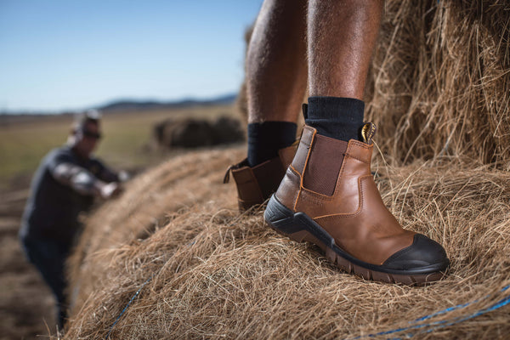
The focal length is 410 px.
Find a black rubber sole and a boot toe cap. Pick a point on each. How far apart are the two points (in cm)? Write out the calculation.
Black rubber sole: at (340, 256), depth ≈ 69.1 cm
Boot toe cap: at (419, 257), depth ≈ 63.9 cm
Gap across the image ≈ 11.3 cm
Depth gap = 69.1 - 63.9 = 5.2 cm
Straight-line distance = √(gap across the image² + depth gap²) = √(11.3² + 5.2²) = 12.4 cm
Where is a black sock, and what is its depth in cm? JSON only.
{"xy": [336, 116], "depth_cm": 69.2}
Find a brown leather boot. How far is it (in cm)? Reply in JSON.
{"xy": [349, 213], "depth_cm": 69.3}
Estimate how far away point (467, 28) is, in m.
0.903
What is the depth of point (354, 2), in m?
0.682
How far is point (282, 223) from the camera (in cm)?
73.3
